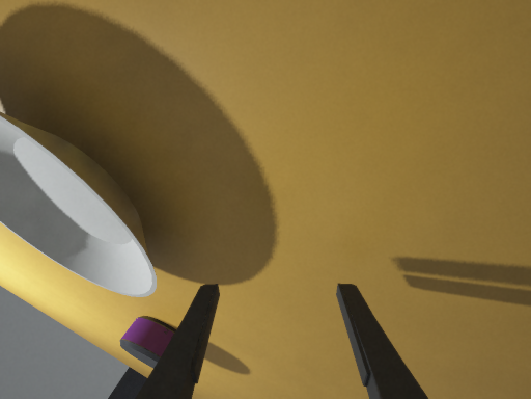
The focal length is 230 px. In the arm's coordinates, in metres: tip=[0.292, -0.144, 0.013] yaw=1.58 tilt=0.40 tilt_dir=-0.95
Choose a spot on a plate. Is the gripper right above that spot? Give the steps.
Plate: at (72, 210)
Spot straight below the gripper: (288, 255)
Offset right in the image ≈ -0.152 m
Offset up in the image ≈ -0.010 m (measured in the arm's xy plane; from this camera angle, the point appears above the landing spot)
Image right, in the arm's axes = (cos(yaw), sin(yaw)) = (cos(1.58), sin(1.58)) = (-0.009, 1.000)
Image up, in the arm's axes = (-sin(yaw), cos(yaw)) = (-1.000, -0.009)
Move = offset right × image right + offset up × image up = -0.152 × (-0.009, 1.000) + (-0.010) × (-1.000, -0.009) = (0.011, -0.152) m
Goal = tip + move = (0.292, -0.144) + (0.011, -0.152) = (0.303, -0.296) m
Length of the move = √(0.011² + (-0.152)²) = 0.152 m
Lined up (within 0.02 m)? 0.152 ≥ 0.02, so no
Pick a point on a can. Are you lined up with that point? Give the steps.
Can: at (147, 339)
Spot straight below the gripper: (288, 255)
Offset right in the image ≈ -0.153 m
Offset up in the image ≈ -0.189 m
Image right, in the arm's axes = (cos(yaw), sin(yaw)) = (cos(1.58), sin(1.58)) = (-0.009, 1.000)
Image up, in the arm's axes = (-sin(yaw), cos(yaw)) = (-1.000, -0.009)
Move = offset right × image right + offset up × image up = -0.153 × (-0.009, 1.000) + (-0.189) × (-1.000, -0.009) = (0.190, -0.151) m
Goal = tip + move = (0.292, -0.144) + (0.190, -0.151) = (0.482, -0.295) m
Length of the move = √(0.190² + (-0.151)²) = 0.243 m
Lined up (within 0.02 m)? 0.243 ≥ 0.02, so no
